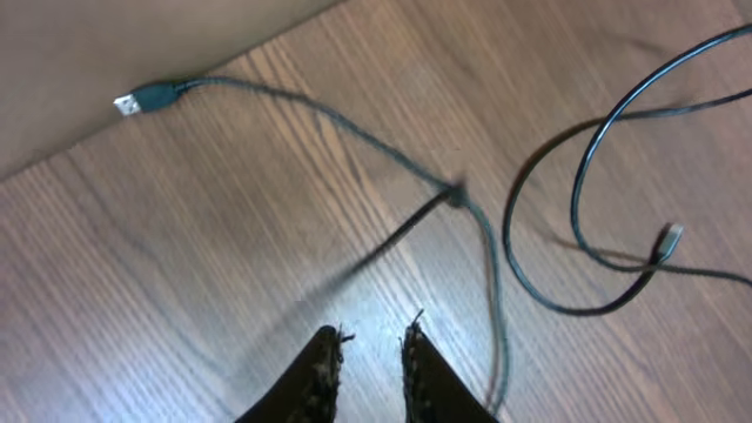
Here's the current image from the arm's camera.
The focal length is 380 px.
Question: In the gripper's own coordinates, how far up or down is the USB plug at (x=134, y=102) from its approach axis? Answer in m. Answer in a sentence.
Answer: The up/down offset of the USB plug at (x=134, y=102) from the tool axis, in the gripper's frame, is 0.024 meters up.

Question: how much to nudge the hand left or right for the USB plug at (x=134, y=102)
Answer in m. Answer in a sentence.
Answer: The left/right gap between the gripper fingers and the USB plug at (x=134, y=102) measures 0.171 meters left.

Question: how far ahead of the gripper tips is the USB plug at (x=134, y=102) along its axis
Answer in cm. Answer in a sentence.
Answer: Moving straight along its axis, the tool tip reaches the level of the USB plug at (x=134, y=102) after 20.3 centimeters.

